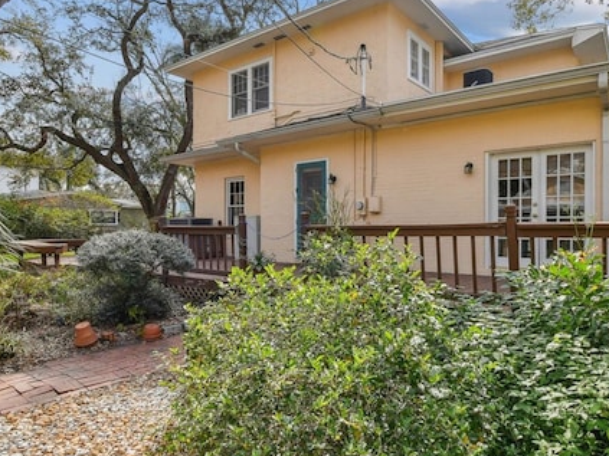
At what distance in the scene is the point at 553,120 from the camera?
6161mm

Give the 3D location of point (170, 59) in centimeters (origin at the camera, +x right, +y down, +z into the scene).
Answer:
(-536, -677, 1827)

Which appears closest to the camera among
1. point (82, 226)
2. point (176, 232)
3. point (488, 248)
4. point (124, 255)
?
point (124, 255)

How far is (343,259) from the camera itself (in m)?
3.72

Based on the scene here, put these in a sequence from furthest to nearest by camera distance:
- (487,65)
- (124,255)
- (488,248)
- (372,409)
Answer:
(487,65) → (488,248) → (124,255) → (372,409)

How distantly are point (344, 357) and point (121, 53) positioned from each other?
18.5 meters

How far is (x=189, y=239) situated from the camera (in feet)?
26.9

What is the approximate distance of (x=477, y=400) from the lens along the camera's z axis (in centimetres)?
210

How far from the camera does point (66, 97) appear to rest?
57.1 ft

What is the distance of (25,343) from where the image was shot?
16.9 ft

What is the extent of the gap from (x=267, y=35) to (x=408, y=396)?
1008 cm

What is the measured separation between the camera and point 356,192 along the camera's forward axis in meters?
8.20

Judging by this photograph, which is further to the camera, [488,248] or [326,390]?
[488,248]

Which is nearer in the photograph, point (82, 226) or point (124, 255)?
point (124, 255)

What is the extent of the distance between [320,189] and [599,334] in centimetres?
667

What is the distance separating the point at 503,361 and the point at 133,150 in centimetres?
1912

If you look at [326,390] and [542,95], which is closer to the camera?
[326,390]

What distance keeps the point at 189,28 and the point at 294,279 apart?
1752 centimetres

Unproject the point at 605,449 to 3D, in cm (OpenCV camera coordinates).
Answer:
(135, 100, 196)

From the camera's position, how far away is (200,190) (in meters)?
12.2

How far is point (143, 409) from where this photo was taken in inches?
141

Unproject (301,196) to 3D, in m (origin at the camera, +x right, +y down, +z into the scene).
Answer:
(-0.05, -0.64, 9.10)

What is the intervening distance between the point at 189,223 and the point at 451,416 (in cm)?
997
